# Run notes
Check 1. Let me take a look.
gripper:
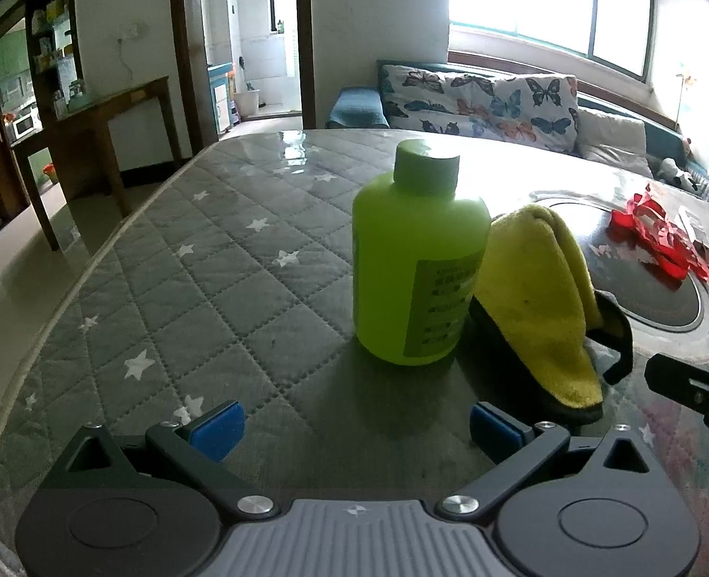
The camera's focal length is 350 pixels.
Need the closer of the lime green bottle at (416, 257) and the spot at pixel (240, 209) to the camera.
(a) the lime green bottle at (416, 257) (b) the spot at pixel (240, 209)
a

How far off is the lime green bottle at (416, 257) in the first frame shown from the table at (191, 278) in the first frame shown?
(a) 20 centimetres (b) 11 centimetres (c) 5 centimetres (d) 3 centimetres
a

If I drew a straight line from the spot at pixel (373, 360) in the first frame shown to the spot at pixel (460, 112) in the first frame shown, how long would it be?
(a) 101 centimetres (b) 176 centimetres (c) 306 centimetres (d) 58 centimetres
b

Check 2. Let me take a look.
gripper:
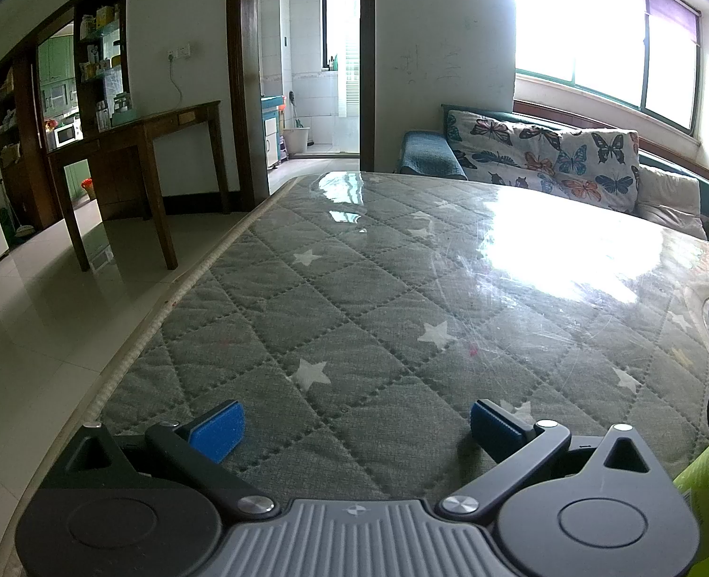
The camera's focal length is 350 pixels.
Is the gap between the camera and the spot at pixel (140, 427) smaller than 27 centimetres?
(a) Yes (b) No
a

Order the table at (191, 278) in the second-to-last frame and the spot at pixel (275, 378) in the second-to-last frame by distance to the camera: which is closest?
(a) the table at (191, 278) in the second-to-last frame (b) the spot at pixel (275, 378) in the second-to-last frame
b

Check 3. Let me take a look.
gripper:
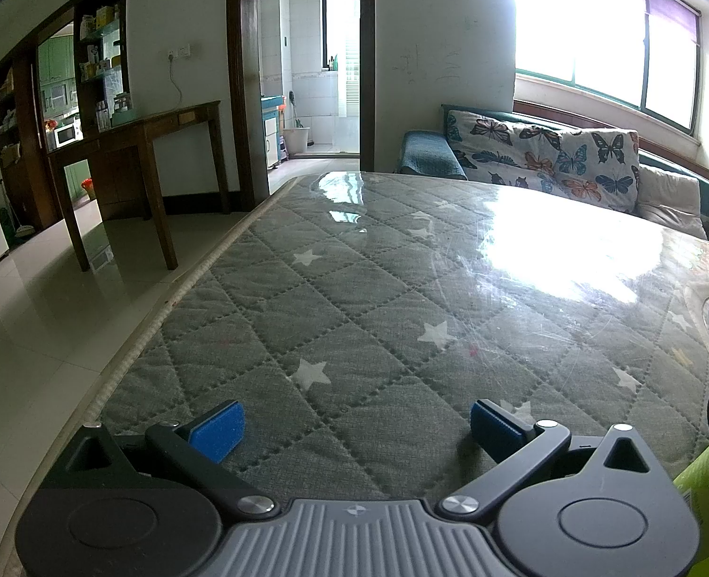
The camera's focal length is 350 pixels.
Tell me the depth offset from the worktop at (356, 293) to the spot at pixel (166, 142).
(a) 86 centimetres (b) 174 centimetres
b

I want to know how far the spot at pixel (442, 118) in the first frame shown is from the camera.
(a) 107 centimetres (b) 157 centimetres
b

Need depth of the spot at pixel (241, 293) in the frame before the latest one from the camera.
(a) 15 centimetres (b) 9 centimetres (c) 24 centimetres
c

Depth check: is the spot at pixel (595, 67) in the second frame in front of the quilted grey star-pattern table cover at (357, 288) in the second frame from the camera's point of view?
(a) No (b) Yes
a

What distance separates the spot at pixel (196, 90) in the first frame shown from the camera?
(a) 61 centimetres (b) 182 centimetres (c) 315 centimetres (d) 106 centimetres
b

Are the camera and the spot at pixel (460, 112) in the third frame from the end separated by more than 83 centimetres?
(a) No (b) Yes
b

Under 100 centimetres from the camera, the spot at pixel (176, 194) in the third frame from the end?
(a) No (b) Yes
b

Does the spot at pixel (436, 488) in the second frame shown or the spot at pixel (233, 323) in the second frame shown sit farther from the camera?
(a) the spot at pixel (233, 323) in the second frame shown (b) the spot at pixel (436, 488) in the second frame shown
a

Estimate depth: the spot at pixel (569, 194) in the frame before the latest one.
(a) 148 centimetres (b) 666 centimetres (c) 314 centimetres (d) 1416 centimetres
a

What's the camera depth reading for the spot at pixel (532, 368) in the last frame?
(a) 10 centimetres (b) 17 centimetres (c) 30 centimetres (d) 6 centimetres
b

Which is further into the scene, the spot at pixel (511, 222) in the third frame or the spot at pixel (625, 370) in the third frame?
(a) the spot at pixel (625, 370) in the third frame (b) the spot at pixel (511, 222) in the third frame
b

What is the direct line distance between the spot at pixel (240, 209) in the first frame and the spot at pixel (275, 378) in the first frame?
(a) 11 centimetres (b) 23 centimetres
b

